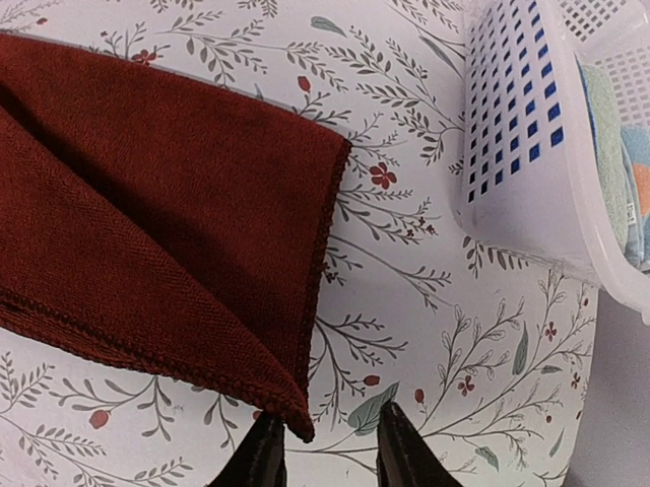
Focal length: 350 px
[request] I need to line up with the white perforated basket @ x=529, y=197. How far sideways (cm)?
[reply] Right by 7.5 cm
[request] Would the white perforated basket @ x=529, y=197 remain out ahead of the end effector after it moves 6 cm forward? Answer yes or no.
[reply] No
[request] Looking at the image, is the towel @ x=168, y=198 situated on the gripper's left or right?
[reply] Left
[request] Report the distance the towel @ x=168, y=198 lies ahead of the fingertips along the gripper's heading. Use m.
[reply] 0.065 m
